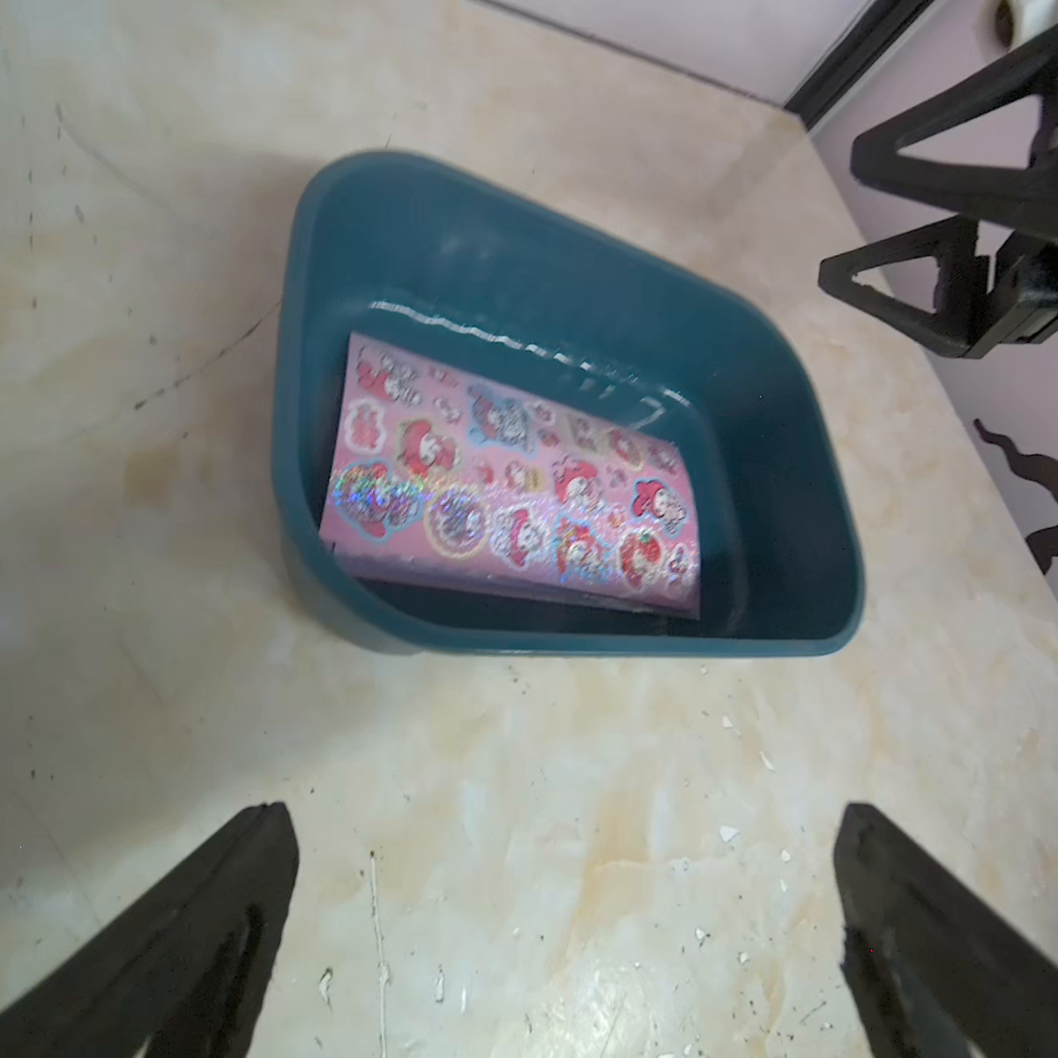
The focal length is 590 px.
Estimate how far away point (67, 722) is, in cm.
15.1
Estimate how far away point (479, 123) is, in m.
0.327
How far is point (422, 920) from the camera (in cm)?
17.9
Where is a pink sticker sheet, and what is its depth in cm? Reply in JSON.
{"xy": [500, 494], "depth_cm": 24.6}
